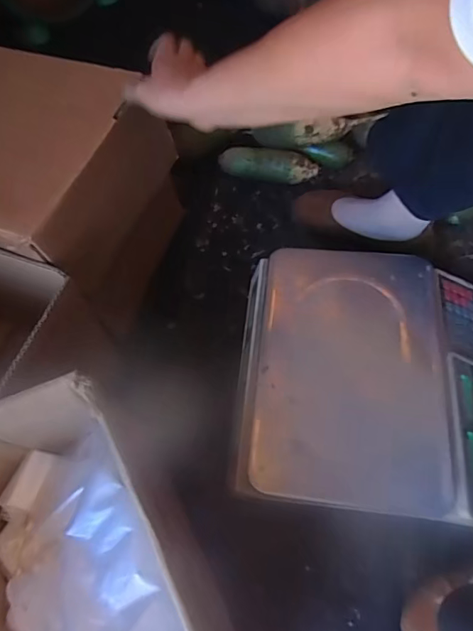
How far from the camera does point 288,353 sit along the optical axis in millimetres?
595

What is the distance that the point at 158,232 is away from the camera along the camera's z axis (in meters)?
0.777

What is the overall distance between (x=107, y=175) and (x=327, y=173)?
466 mm

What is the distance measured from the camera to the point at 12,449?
1.644ft

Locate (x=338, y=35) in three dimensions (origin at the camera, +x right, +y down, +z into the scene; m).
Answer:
(0.068, -0.187, 0.295)

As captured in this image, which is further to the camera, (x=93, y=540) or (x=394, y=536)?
(x=394, y=536)

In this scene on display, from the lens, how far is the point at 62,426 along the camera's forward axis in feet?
1.659

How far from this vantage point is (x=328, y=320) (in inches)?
23.97

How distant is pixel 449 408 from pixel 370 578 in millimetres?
218

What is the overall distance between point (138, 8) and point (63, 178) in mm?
902

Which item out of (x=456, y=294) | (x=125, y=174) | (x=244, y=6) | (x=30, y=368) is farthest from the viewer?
(x=244, y=6)

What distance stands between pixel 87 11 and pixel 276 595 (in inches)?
50.10

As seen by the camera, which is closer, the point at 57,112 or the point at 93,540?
the point at 93,540

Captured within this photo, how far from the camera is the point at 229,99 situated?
39.3cm

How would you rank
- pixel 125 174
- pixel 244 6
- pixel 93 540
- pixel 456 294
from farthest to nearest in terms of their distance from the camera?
pixel 244 6
pixel 456 294
pixel 125 174
pixel 93 540

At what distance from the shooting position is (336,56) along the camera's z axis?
304 millimetres

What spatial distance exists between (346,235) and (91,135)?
0.431 metres

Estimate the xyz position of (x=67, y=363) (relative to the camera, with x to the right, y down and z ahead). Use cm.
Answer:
(-22.3, 6.1, 62.5)

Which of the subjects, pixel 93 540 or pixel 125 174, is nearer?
pixel 93 540

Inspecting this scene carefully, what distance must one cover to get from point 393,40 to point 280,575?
0.569 meters

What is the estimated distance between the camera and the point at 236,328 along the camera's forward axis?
28.68 inches

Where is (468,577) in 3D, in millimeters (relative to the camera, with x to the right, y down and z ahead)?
(260, 290, 545)

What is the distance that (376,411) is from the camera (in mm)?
569
